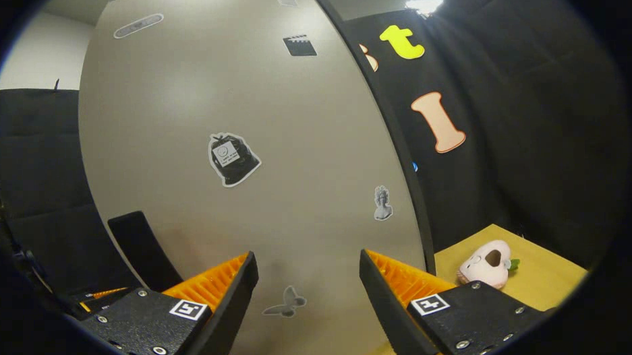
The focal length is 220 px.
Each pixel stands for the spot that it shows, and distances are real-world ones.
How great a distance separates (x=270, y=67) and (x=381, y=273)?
9.46 inches

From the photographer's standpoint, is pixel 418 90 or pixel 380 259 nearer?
pixel 380 259

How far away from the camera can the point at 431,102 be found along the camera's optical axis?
83.2cm

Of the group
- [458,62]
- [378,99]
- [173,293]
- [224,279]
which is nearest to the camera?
[173,293]

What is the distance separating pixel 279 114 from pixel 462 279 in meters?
0.66

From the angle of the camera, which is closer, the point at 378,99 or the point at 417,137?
the point at 378,99

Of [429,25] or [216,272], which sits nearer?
[216,272]

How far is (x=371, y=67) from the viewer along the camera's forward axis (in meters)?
0.28

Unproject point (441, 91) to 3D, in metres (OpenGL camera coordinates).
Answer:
(0.605, 0.444, -0.822)

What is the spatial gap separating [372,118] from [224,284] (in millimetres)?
275

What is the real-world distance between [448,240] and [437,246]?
6.0 cm

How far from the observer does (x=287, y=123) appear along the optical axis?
214 mm

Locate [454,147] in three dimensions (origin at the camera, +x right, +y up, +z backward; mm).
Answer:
(618, 132, -807)

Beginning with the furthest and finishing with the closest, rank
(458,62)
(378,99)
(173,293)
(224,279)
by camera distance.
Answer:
1. (458,62)
2. (378,99)
3. (224,279)
4. (173,293)

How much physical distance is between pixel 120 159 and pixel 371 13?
1.48 metres

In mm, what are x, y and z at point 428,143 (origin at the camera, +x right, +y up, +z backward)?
(487, 153, -830)

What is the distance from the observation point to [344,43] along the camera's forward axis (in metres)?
0.27

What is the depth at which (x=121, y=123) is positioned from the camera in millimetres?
120

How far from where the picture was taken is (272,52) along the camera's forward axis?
207 millimetres

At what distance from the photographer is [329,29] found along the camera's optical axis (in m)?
0.26

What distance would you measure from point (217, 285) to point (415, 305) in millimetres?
99

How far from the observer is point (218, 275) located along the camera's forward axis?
10.6cm

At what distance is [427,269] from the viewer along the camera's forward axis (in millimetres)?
319
